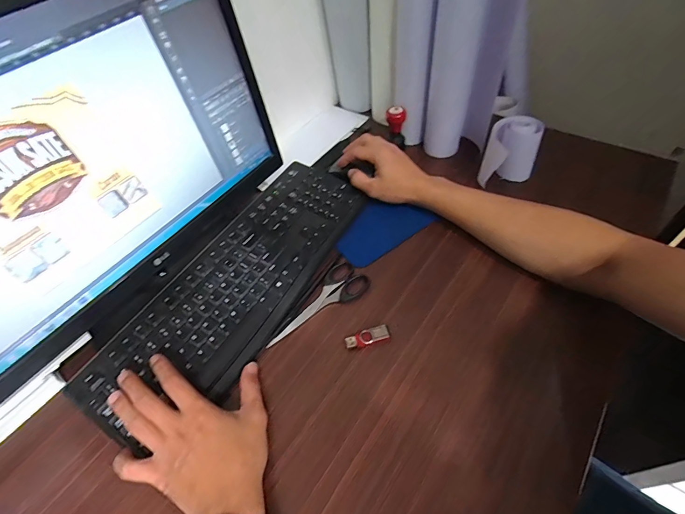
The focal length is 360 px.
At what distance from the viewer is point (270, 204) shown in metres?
0.548

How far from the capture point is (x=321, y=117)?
725 mm

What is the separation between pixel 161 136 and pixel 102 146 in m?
0.059

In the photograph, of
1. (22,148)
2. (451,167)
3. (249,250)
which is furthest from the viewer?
(451,167)

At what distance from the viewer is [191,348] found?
1.370 feet

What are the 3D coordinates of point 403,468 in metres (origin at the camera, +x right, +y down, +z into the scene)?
(0.062, 0.213, 0.360)

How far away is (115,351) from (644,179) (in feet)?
2.930

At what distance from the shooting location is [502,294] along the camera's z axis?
1.519ft

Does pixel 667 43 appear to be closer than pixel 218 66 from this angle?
No

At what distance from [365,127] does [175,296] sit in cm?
47.4

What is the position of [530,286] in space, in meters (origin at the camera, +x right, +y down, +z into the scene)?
(0.254, 0.039, 0.482)

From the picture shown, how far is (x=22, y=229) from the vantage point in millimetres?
309

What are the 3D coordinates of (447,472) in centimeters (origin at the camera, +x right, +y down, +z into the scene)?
(10.4, 21.4, 35.6)

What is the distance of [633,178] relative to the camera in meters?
0.660

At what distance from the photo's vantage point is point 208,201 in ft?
1.492

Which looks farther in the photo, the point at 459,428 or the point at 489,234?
the point at 489,234

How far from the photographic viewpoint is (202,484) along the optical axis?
0.315 m

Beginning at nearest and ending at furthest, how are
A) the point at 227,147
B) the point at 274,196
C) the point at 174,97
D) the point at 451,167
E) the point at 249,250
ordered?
the point at 174,97, the point at 227,147, the point at 249,250, the point at 274,196, the point at 451,167

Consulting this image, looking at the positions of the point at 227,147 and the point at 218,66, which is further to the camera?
the point at 227,147

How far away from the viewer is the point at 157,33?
336mm

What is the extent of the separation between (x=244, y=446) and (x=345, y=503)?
112 millimetres

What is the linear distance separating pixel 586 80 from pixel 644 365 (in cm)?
63.0

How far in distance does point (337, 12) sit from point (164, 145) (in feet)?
1.327
